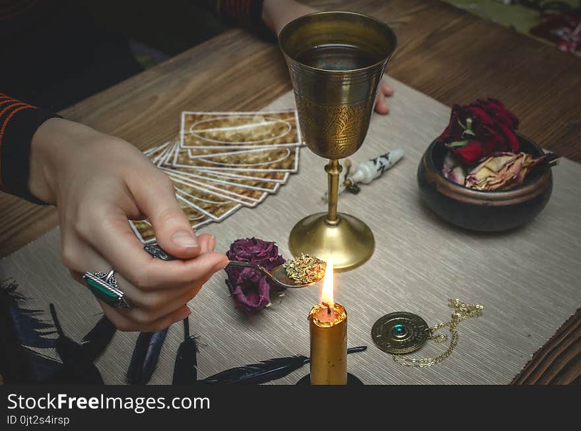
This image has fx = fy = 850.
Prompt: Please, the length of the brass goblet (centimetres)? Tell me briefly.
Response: Best guess, 17.0 cm.

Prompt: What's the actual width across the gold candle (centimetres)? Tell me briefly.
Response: The gold candle: about 2.0 cm.

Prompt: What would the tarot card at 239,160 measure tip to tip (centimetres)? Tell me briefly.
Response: Estimated 11.7 cm.

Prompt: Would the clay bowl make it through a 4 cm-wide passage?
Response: no

